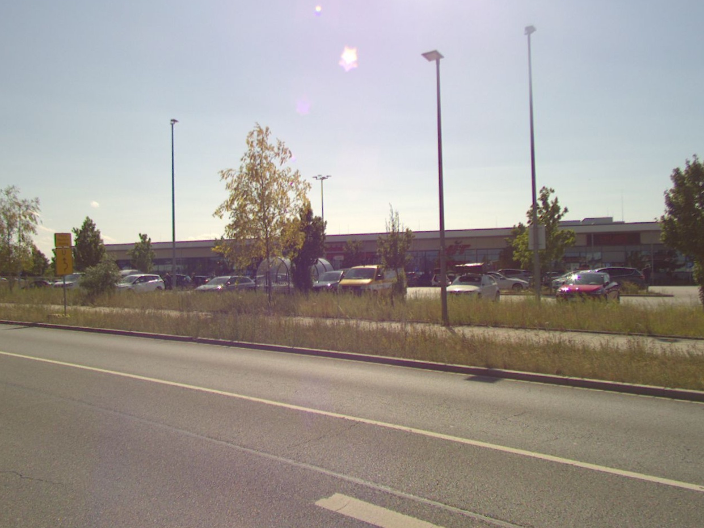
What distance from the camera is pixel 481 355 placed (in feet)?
32.3

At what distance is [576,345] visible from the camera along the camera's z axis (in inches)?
423

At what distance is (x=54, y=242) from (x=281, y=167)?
8851 mm

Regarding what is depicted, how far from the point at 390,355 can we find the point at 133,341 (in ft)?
20.1

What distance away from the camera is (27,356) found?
31.3 ft

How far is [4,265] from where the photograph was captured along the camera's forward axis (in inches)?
1150

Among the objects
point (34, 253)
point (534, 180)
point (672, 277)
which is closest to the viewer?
point (534, 180)

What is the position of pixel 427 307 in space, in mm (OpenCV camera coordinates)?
(2106, 1197, 16753)

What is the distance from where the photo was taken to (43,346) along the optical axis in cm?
1095

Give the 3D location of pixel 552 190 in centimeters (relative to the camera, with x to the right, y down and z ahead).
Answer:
(1200, -437, 3659)

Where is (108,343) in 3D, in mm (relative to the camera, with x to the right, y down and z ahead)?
(-5476, 1747, 12104)

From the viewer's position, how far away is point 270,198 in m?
21.3

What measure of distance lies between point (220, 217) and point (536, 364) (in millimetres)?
14709

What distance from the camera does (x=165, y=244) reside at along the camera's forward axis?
75505 mm

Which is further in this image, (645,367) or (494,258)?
(494,258)

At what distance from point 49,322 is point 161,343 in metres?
6.32

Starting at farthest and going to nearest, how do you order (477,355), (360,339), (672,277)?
1. (672,277)
2. (360,339)
3. (477,355)

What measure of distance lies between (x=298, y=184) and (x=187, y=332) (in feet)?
34.8

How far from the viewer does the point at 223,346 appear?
11801mm

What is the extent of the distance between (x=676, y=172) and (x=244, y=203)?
14360 mm

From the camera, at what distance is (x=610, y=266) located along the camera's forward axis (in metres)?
62.5

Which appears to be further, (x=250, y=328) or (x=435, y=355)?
(x=250, y=328)

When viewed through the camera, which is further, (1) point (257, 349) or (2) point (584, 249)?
(2) point (584, 249)
